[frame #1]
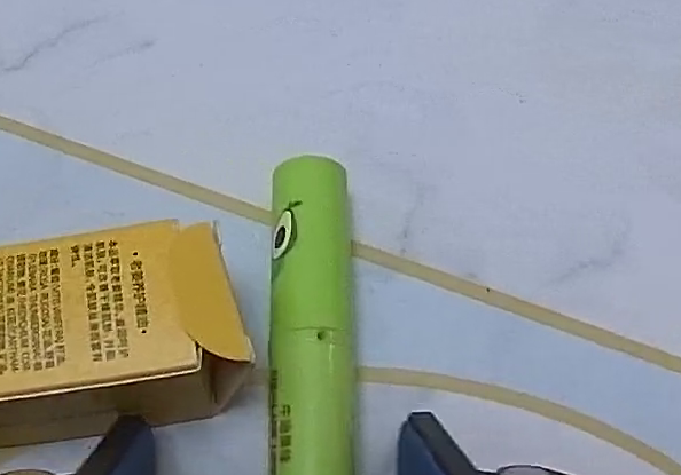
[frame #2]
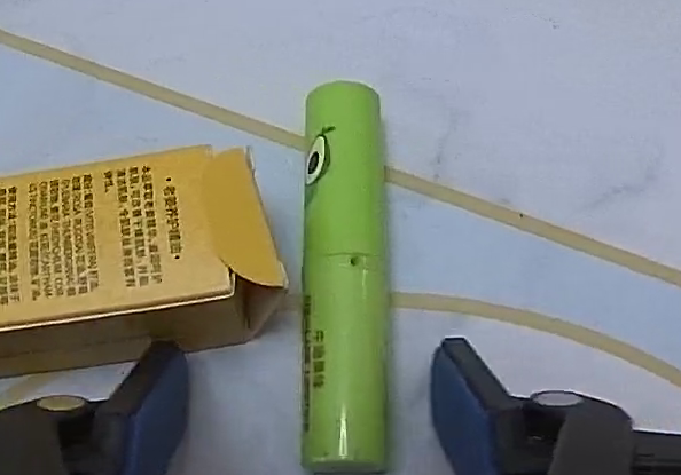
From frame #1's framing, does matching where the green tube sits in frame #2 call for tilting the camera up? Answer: no
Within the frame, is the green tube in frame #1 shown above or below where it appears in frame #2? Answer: below
